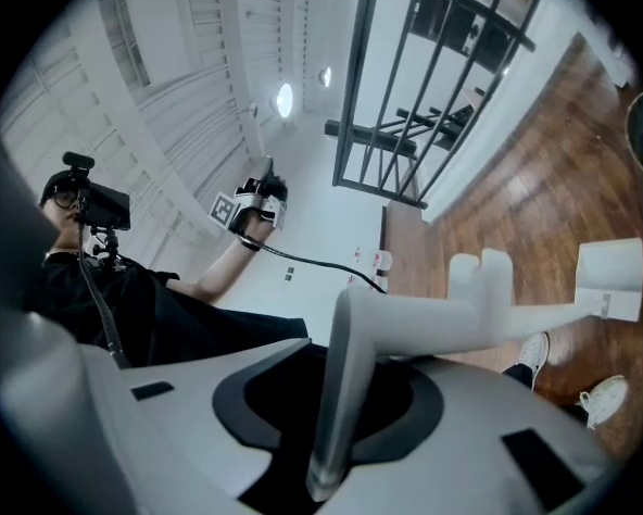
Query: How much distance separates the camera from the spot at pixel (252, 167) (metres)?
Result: About 3.076 metres.
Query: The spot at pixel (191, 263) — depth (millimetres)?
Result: Roughly 2241 millimetres.
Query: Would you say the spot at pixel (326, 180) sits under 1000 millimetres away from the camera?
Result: No.
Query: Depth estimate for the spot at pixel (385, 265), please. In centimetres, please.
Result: Maybe 212.1 centimetres.
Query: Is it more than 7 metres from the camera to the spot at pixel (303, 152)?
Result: No.
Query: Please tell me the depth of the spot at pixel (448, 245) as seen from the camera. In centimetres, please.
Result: 101.2 centimetres, roughly.
